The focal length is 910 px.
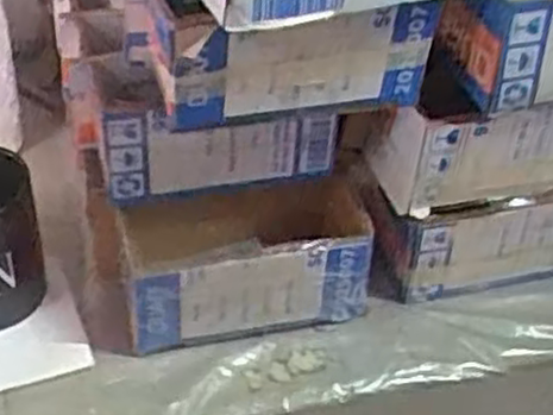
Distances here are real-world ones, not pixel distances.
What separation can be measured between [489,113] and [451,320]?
15.7cm

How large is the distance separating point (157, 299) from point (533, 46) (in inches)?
10.42

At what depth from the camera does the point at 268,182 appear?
1.997ft

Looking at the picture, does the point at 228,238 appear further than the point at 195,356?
Yes

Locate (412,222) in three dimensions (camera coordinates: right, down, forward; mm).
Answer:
(89, 10, 601)

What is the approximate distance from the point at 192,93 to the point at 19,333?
21.7 centimetres

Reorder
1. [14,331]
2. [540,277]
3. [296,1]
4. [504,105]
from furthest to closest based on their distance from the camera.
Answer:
[540,277] > [14,331] > [504,105] > [296,1]

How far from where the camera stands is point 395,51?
1.704 feet

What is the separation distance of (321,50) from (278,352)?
0.681ft

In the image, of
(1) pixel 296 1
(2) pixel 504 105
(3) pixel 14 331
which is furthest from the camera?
(3) pixel 14 331

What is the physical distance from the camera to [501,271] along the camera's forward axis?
64.7cm

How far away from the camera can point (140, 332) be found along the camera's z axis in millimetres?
580

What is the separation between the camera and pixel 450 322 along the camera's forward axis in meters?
0.63

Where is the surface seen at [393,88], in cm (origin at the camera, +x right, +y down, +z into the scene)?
(6.8, -6.9, 53.5)

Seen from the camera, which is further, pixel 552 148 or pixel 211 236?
pixel 211 236

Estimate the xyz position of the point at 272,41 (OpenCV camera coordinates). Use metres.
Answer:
(-0.002, -0.087, 0.482)

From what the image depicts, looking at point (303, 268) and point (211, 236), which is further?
point (211, 236)

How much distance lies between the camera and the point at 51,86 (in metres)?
0.82

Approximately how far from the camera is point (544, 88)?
0.54 m

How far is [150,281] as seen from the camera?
1.795 feet

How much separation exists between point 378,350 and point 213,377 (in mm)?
114

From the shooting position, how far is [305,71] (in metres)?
0.51

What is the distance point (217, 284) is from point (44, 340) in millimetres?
125
